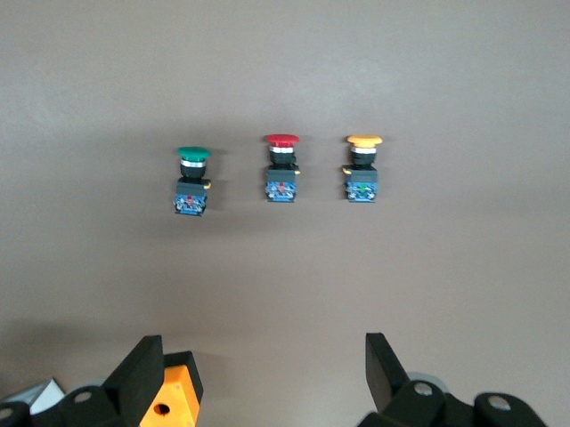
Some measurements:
Measured at the fingertips, my distance to the red-capped button at (280, 140) is 26.7 centimetres.
The along-axis distance from the fingertips to the green-capped button at (189, 153) works out to 24.0 centimetres.
The off-center distance of the green-capped button at (189, 153) from the gripper centerline is 9.8 centimetres left.
